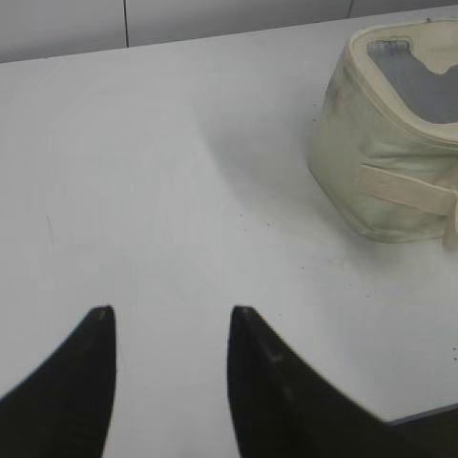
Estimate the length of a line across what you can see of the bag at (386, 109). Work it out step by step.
Real span ≈ 18.7 cm
Edge pixels: (386, 26), (386, 242)
Apparent span = 242 - 26 = 216 px
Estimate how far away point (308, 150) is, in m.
0.521
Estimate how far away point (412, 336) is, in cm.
36.9
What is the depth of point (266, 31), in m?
0.710
